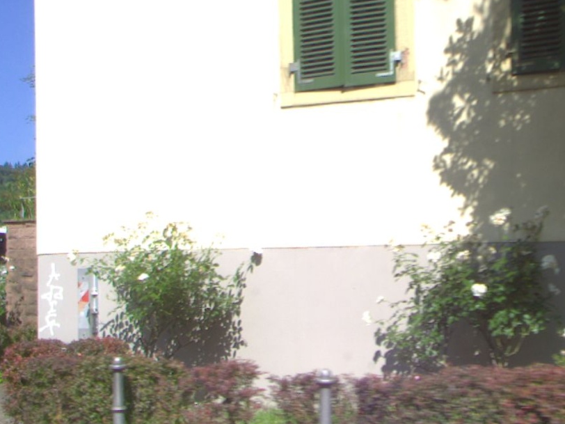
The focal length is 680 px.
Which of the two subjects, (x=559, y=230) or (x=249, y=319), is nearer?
(x=559, y=230)

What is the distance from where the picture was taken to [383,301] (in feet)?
20.9

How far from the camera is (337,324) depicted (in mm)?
6555

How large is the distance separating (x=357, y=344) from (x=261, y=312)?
104 centimetres

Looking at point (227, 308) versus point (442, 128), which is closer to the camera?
point (442, 128)

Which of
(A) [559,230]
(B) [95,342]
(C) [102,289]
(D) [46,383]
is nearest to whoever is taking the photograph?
(D) [46,383]

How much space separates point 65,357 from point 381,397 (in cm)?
289

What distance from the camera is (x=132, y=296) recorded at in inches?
279

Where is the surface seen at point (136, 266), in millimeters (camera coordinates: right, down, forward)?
(-1431, 523, 6798)

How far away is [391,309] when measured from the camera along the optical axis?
6.31 meters

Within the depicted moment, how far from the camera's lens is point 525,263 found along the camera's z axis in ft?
17.8

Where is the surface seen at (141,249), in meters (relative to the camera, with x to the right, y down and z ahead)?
(-1.44, 0.38, 7.10)

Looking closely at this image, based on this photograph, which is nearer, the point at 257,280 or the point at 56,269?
the point at 257,280

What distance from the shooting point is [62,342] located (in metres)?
6.57

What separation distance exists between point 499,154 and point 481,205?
46 cm

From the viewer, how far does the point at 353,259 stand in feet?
21.4

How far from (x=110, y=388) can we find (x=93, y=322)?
312 cm

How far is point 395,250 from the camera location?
5486 millimetres

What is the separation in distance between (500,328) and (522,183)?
1464mm

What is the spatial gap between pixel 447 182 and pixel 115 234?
3.49 meters

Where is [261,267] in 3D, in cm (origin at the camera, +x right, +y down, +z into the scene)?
(-20, 54, 689)

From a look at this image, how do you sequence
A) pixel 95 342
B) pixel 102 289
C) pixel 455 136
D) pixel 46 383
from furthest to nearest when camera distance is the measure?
pixel 102 289, pixel 95 342, pixel 455 136, pixel 46 383

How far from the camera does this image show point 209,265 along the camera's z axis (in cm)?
660
